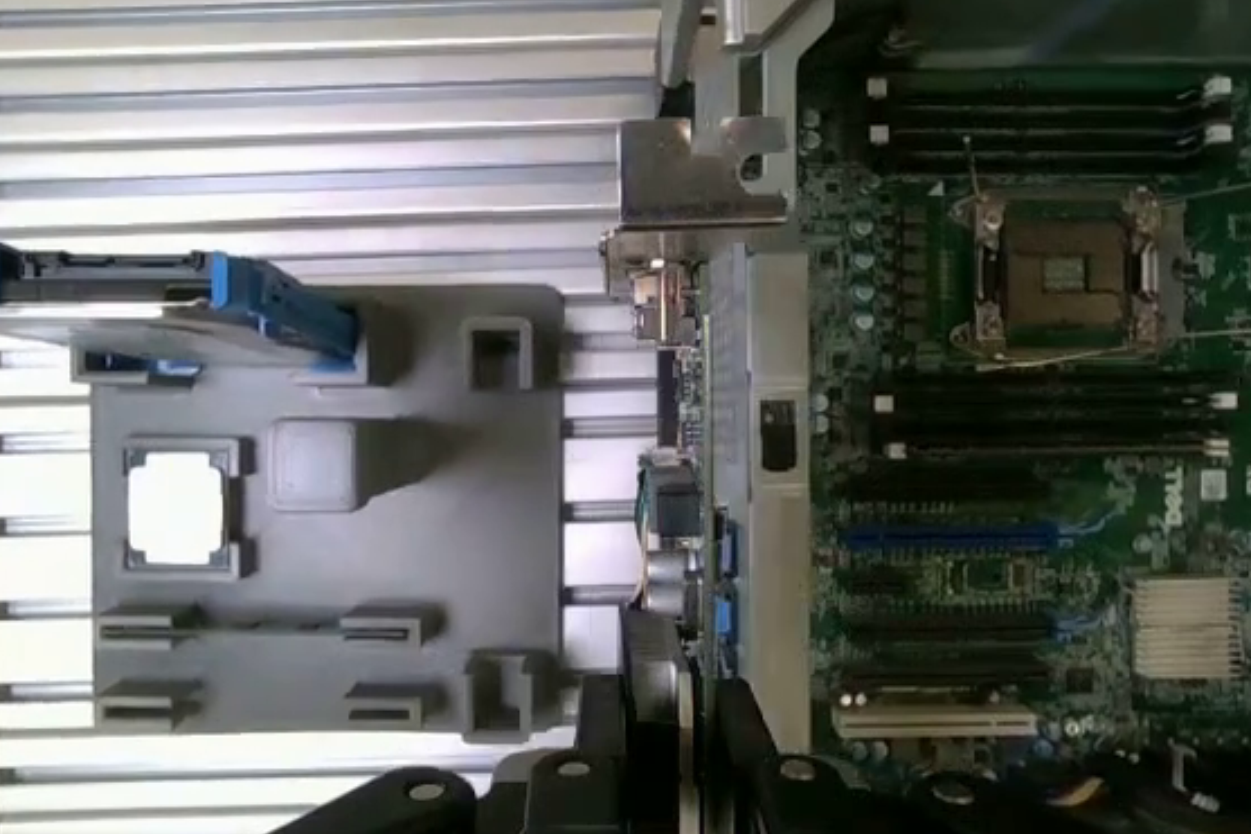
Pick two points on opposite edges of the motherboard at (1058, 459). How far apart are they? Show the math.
Actual span ≈ 30.4 cm
Endpoints: (1058, 73), (1058, 760)
Span in the image = 760 - 73 = 687 px
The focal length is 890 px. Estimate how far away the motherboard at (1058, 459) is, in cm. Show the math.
Distance = focal length · actual span / span in the image = 890 · 30.4 / 687 = 39.4 cm
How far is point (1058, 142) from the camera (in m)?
0.39
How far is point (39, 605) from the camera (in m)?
0.43
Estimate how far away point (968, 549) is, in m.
0.39
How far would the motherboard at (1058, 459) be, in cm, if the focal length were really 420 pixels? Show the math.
Distance = focal length · actual span / span in the image = 420 · 30.4 / 687 = 18.6 cm
